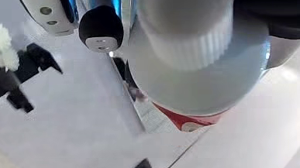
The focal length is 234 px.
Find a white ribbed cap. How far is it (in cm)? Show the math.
Location: (185, 11)
Edge pixels: (136, 13), (232, 13)
Size in the image = 232 − 136 = 96 px
Actual size ≈ 2.5 cm
Depth = focal length × actual size ÷ size in the image = 234 × 2.5 ÷ 96 = 6.1 cm
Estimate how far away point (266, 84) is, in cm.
100.3
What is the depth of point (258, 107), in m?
1.02
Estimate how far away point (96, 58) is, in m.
0.52
